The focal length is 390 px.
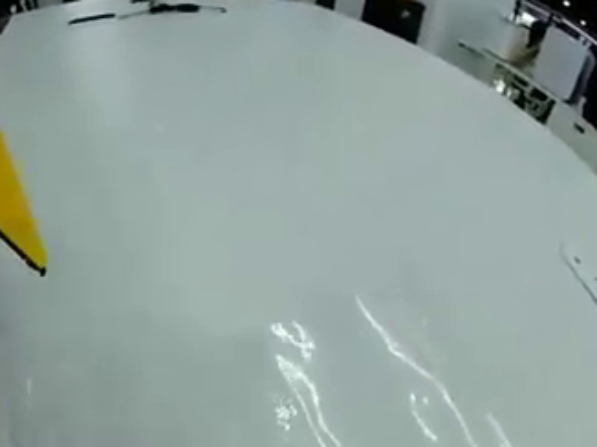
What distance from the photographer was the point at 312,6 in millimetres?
1450

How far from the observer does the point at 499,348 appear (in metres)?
0.24

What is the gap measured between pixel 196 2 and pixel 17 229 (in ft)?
4.20

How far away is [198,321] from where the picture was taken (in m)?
0.20

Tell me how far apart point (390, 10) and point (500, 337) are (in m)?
2.52

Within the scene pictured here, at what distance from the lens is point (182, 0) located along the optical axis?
113.2 cm

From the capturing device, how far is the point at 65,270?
20.6 centimetres

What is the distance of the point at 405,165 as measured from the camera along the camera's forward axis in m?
0.41

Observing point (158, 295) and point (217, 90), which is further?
point (217, 90)

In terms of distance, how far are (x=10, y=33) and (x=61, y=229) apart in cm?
93.0

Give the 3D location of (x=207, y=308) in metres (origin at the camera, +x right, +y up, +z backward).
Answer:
(-0.051, -0.048, -0.210)

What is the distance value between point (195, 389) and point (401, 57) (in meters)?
0.97

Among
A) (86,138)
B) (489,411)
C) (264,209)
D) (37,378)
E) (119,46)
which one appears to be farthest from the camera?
(119,46)

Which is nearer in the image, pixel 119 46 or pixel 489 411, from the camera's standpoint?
pixel 489 411

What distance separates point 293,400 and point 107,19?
1013mm

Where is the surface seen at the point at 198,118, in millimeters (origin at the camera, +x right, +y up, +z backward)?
(-100, 115, -393)

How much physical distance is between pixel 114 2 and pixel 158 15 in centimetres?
39.2

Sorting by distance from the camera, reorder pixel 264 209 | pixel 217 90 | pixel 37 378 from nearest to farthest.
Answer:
pixel 37 378 → pixel 264 209 → pixel 217 90

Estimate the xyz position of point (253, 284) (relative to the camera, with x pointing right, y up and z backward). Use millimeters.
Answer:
(-27, -37, -231)

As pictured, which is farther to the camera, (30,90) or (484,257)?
(30,90)

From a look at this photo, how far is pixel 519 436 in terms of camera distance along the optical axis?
192 mm

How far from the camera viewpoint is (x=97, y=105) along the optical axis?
39.1cm

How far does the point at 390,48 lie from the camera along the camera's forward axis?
3.275 ft
